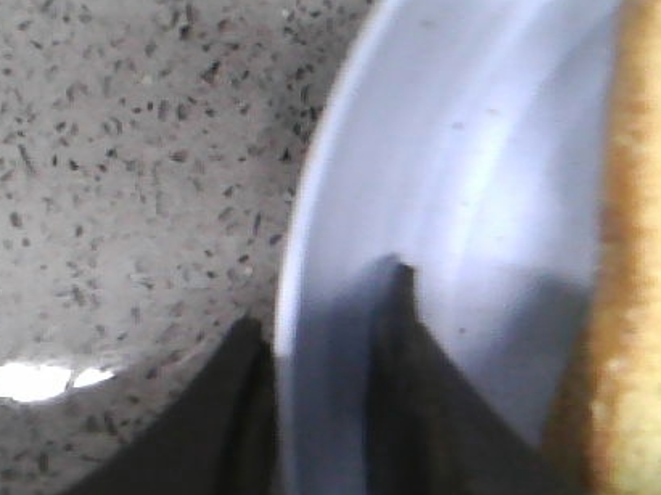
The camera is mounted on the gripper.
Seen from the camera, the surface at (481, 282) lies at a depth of 14.9 centimetres.
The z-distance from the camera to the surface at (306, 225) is 12.1 centimetres.
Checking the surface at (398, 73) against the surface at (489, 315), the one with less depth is the surface at (398, 73).
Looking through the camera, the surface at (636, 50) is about 12.2 centimetres away.
